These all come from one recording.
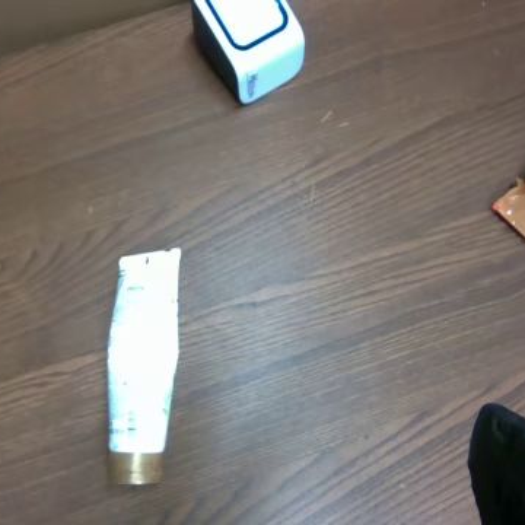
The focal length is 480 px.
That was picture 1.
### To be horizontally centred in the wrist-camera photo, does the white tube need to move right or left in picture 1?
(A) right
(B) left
A

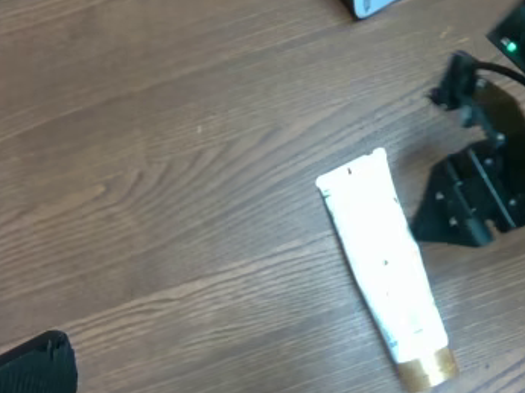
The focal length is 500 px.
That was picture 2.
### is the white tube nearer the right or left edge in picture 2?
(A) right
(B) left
A

